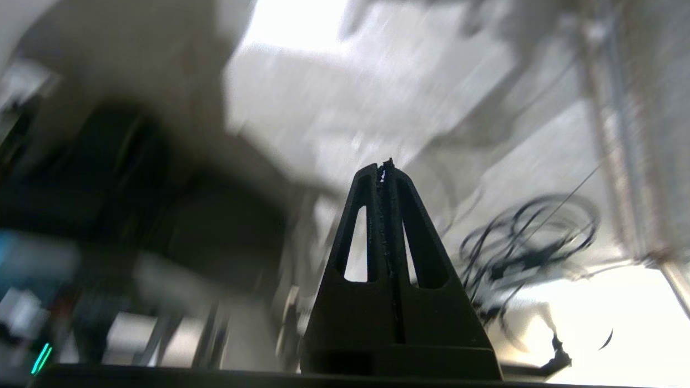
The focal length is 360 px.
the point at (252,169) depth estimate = 556 mm.
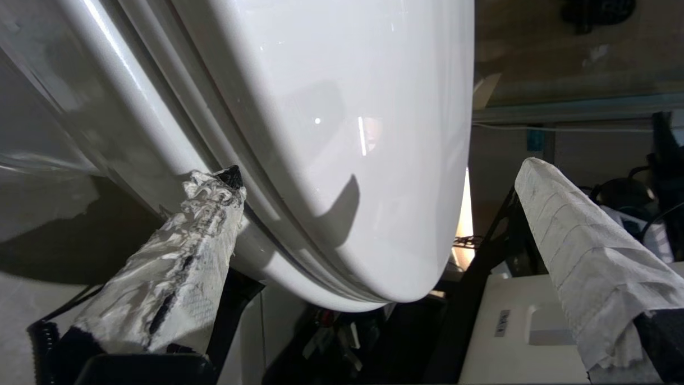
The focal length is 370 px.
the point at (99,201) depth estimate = 522 mm.
